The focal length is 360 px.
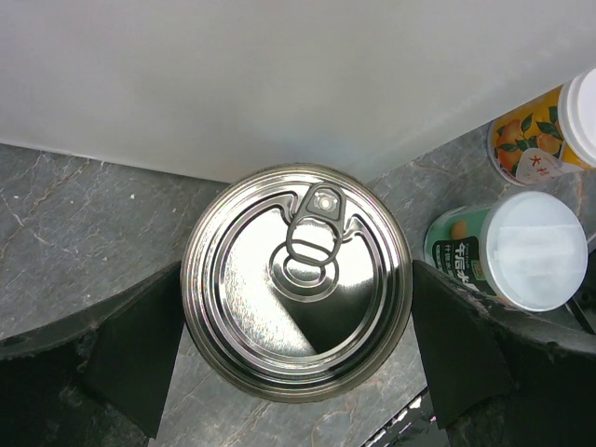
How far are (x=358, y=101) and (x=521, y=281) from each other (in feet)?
0.51

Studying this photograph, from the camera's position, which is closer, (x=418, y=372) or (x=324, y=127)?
(x=324, y=127)

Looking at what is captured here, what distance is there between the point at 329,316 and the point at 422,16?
93 millimetres

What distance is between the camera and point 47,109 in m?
0.14

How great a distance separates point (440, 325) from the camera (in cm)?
10.6

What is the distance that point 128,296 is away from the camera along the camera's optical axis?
0.11 m

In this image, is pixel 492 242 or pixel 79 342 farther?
pixel 492 242

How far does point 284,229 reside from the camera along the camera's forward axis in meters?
0.13

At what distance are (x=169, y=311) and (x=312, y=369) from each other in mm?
53

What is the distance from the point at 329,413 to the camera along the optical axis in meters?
0.24

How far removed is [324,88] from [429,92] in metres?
0.03

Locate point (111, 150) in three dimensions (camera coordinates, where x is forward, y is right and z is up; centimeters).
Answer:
(19.0, -10.1, 3.8)

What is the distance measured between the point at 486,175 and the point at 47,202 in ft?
0.99

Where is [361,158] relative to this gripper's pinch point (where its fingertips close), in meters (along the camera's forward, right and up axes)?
(0.005, 0.027, 0.046)

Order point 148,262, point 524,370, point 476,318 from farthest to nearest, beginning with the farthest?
point 148,262 > point 476,318 > point 524,370

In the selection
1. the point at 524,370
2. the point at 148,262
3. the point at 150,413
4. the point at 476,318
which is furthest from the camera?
the point at 148,262

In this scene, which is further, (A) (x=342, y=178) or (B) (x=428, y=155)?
(B) (x=428, y=155)

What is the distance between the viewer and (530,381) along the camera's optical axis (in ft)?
0.20

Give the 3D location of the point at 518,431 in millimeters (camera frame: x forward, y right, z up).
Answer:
(70, 42, -41)

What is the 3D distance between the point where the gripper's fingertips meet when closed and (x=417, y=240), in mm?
142

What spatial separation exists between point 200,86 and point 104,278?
15.8 cm

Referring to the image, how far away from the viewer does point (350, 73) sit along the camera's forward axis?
89 mm

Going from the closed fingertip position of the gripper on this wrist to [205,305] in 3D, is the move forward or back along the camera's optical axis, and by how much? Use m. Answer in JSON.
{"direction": "back", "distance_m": 0.028}

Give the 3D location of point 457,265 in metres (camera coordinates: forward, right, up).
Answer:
(0.226, 0.096, -0.027)

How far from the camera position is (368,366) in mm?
125

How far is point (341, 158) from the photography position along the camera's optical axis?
0.16 metres

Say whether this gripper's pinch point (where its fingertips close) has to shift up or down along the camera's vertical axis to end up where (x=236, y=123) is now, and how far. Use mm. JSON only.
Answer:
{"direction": "up", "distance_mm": 55}
